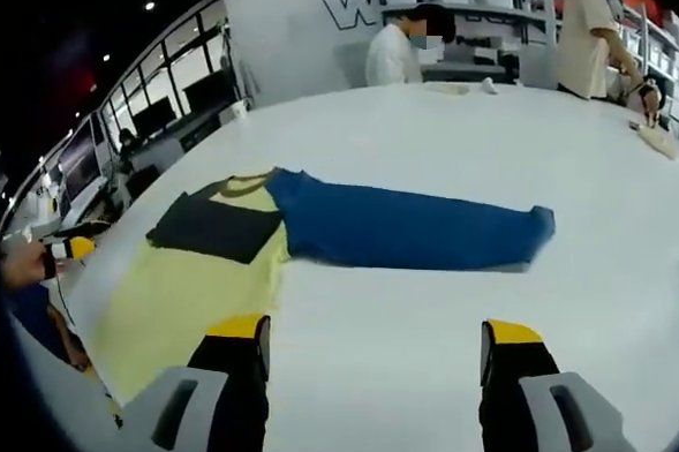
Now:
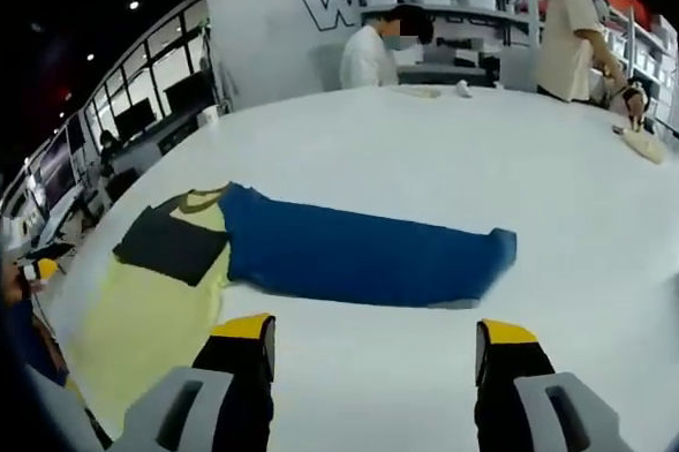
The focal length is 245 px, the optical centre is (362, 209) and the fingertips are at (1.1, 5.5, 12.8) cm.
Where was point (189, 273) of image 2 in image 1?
[240, 252]
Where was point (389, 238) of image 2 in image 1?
[439, 214]
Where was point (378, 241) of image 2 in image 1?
[430, 217]
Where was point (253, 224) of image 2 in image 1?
[306, 204]
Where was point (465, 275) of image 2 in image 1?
[511, 245]
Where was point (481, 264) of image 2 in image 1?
[525, 236]
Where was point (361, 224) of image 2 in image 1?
[412, 202]
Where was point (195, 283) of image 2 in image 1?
[248, 260]
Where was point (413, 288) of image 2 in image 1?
[467, 256]
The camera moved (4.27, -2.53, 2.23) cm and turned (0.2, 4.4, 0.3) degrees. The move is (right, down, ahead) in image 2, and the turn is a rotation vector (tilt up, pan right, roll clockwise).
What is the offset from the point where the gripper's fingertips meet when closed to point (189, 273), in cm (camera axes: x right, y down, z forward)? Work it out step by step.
In image 1: (240, 252)
Lens distortion: too large to triangulate
Estimated depth ≈ 25.0 cm
Right of the camera ≈ -22.4 cm
Down from the camera ≈ 8.3 cm
Offset = (right, down, depth) − fingertips = (-22.4, 8.3, 25.0) − (1.1, 5.5, 12.8) = (-23.5, 2.8, 12.2) cm
Between the fingers? no
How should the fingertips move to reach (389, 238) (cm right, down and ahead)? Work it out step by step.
In image 1: (439, 214)
Lens distortion: too large to triangulate
Estimated depth ≈ 26.3 cm
Right of the camera = (x − centre x) × depth ÷ focal length = (389 − 362) × 26.3 ÷ 245 = 2.9 cm
Down from the camera = (y − centre y) × depth ÷ focal length = (238 − 209) × 26.3 ÷ 245 = 3.1 cm
Offset = (right, down, depth) − fingertips = (2.9, 3.1, 26.3) − (1.1, 5.5, 12.8) = (1.8, -2.4, 13.5) cm
Between the fingers? no
